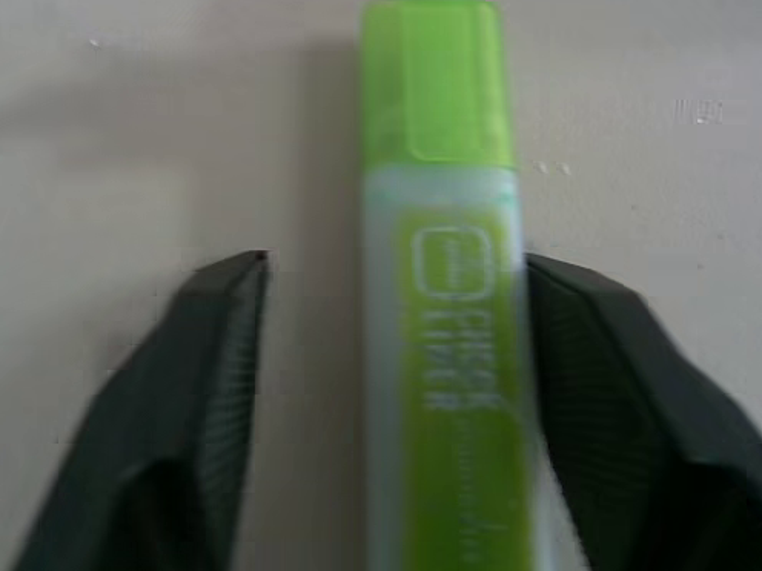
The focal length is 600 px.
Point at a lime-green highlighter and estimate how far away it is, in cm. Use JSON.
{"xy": [457, 521], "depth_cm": 7.9}
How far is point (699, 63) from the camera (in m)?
0.118
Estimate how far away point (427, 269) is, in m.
0.089
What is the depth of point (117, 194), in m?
0.111
